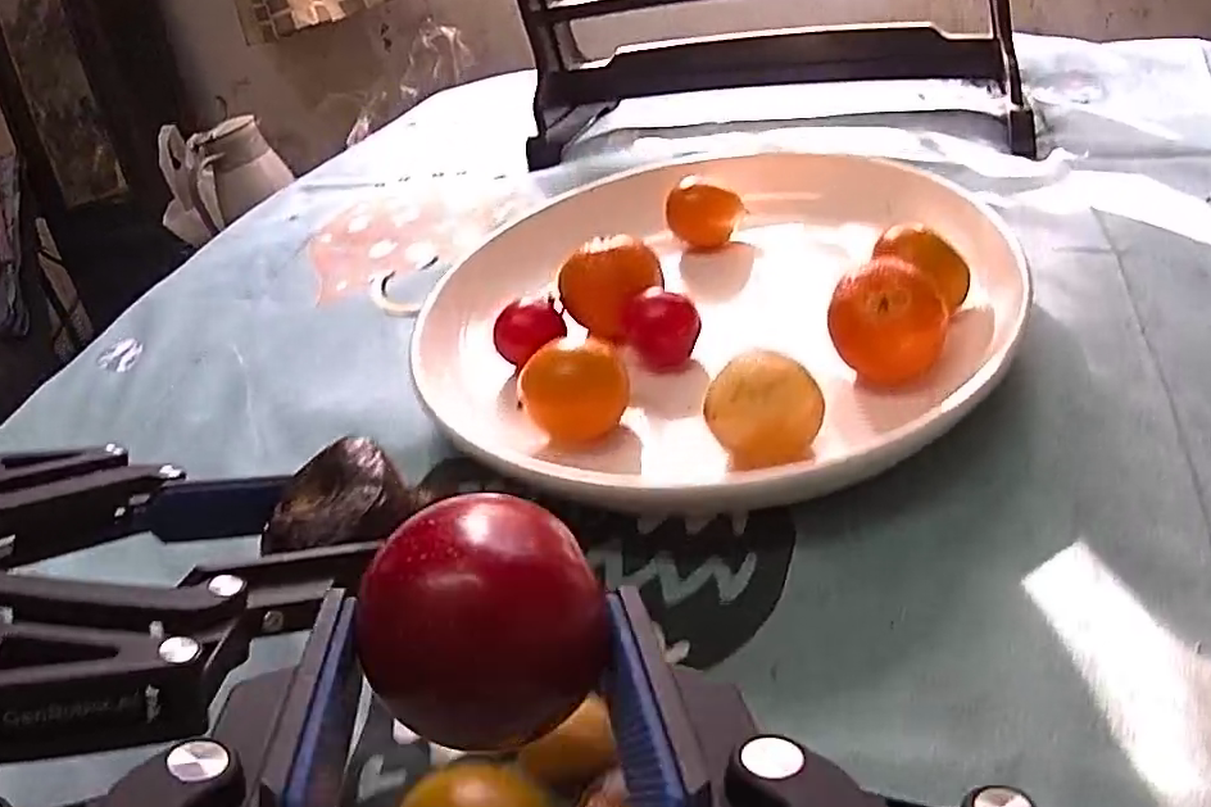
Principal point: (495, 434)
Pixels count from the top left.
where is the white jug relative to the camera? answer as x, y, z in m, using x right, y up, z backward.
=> -0.391, 0.382, -1.095
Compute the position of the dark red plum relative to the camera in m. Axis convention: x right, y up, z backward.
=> -0.001, -0.027, -0.099
